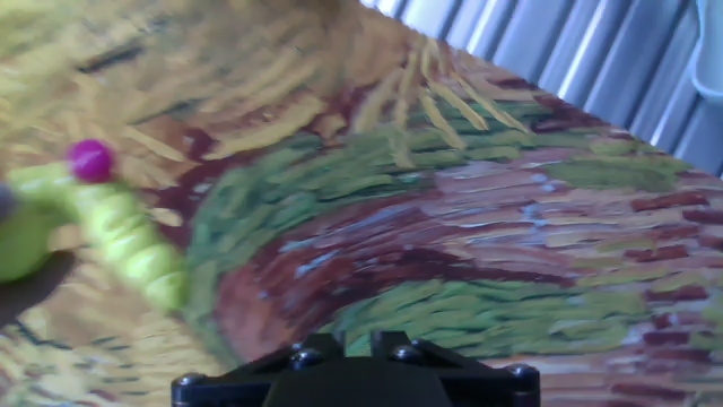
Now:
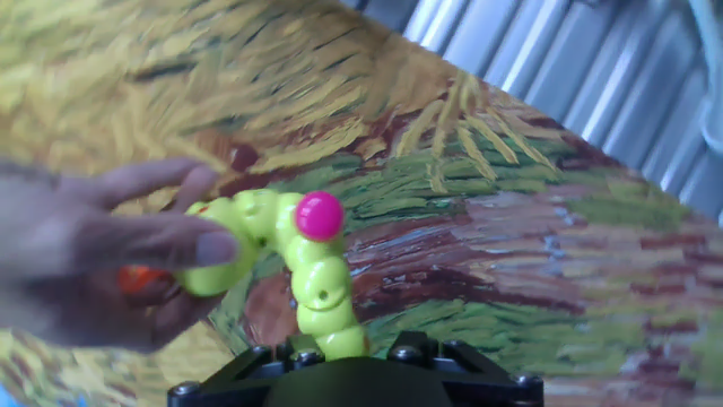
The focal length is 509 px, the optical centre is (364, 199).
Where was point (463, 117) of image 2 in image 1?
[426, 84]
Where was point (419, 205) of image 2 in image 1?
[385, 182]
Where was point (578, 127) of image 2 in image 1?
[554, 85]
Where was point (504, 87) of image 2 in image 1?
[469, 48]
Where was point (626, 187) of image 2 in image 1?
[610, 146]
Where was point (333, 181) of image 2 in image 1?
[293, 163]
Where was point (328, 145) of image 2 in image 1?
[285, 125]
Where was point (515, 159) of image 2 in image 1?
[485, 126]
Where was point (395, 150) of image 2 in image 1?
[356, 126]
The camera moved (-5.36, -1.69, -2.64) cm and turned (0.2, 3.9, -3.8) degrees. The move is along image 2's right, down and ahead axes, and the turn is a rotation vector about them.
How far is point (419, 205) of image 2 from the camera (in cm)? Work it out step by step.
Same point in image 1: (385, 182)
Lens distortion: small
With the camera's turn undone = (385, 182) rotated by (-0.2, -3.9, 3.8) degrees = (351, 184)
Parallax in x = 351 - 419 = -68 px
Pixels from centre = 351 - 364 = -13 px
Depth = (focal length * move right - pixels from centre * move ahead) / parallax = (509 * (-5.36) - (-13) * (-2.64)) / (-68) = (-2728.24 - 34.32) / (-68) = -2762.56 / (-68) = 40.6 cm
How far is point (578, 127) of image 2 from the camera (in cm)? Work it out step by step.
Same point in image 1: (554, 85)
Lens distortion: small
With the camera's turn undone = (554, 85) rotated by (-0.2, -3.9, 3.8) degrees = (522, 101)
Parallax in x = 522 - 578 = -56 px
Pixels from centre = 522 - 364 = 158 px
Depth = (focal length * move right - pixels from centre * move ahead) / parallax = (509 * (-5.36) - 158 * (-2.64)) / (-56) = (-2728.24 - (-417.12)) / (-56) = -2311.12 / (-56) = 41.3 cm
